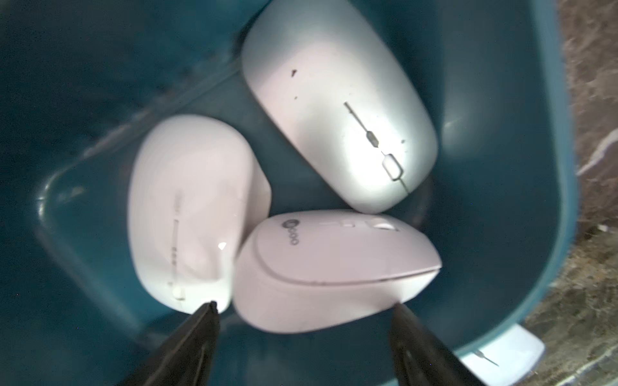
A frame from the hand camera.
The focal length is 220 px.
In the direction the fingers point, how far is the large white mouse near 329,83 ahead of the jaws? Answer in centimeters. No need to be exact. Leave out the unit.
4

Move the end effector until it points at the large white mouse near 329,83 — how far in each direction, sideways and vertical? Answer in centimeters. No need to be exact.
right: 1 and up: 9

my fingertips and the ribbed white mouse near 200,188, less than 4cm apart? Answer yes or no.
No.

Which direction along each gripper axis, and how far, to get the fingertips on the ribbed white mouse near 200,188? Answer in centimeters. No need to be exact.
left: 5, up: 5 and forward: 3

